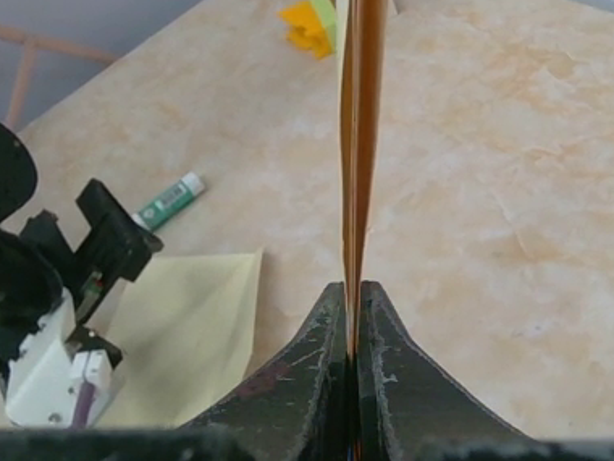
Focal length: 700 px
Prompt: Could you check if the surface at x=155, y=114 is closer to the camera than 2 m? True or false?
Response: true

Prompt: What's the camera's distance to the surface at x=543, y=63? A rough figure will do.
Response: 0.59 m

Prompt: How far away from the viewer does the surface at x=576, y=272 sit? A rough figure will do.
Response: 0.45 m

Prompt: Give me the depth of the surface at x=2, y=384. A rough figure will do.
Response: 0.48 m

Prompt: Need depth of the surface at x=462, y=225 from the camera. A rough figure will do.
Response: 0.51 m

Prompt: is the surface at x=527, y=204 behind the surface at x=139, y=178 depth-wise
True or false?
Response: false

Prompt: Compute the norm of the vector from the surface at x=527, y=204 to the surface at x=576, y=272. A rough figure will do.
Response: 0.07 m

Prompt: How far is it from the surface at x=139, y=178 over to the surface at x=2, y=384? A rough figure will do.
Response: 0.25 m

